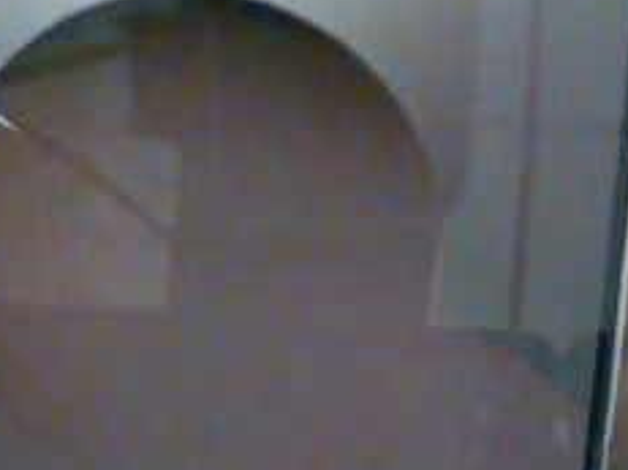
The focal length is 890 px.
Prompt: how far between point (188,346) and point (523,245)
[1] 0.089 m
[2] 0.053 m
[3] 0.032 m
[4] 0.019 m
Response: 3

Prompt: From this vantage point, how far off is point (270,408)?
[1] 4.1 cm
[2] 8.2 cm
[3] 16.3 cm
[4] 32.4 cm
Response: 2

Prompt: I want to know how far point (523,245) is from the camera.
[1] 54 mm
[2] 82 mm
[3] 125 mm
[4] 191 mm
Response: 2

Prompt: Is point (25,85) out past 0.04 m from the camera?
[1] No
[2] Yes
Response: 2

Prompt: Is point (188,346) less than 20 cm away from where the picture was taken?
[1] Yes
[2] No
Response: 1

